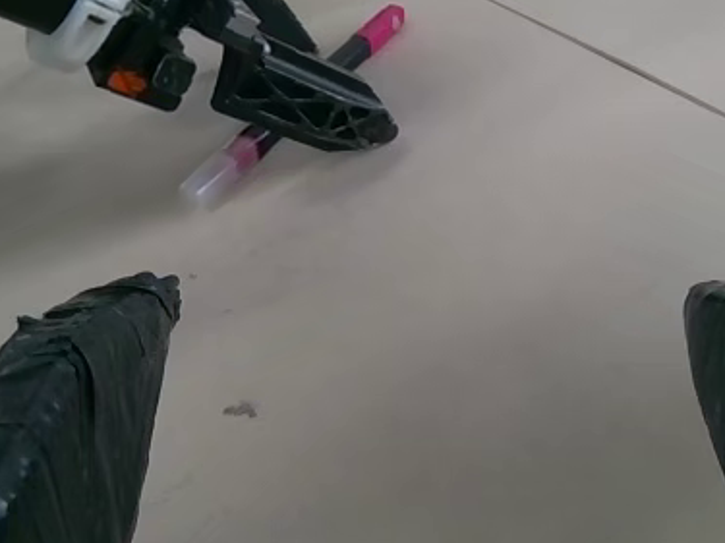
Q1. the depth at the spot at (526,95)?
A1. 0.287 m

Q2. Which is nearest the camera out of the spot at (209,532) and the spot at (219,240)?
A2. The spot at (209,532)

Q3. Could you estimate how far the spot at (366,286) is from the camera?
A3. 0.223 m

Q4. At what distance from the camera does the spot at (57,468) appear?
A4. 0.064 m

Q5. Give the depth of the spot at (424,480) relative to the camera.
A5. 0.173 m

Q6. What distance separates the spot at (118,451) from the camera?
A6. 0.078 m

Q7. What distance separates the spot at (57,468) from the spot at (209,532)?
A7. 0.110 m

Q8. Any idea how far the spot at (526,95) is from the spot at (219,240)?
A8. 0.130 m

